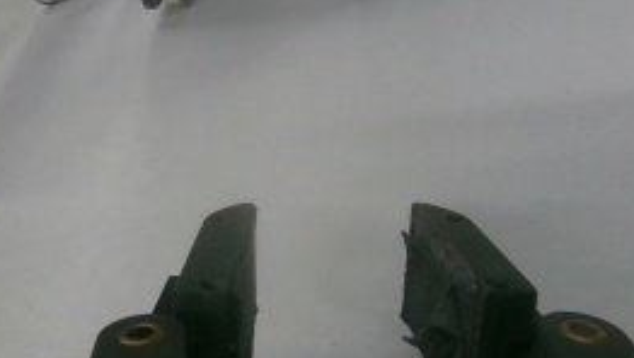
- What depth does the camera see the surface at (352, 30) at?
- Around 20.0 centimetres.
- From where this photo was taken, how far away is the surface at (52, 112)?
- Maybe 25.8 centimetres.
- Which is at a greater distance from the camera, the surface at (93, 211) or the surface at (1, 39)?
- The surface at (1, 39) is deeper.
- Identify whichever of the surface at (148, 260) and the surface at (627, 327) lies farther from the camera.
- Farther: the surface at (148, 260)
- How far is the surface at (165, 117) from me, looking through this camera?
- 21.7 centimetres from the camera.
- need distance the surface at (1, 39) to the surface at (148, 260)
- Roughly 24.8 centimetres.
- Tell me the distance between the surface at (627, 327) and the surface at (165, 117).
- Roughly 17.5 centimetres in a straight line.
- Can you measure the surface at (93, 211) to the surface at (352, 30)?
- That's roughly 12.2 centimetres.
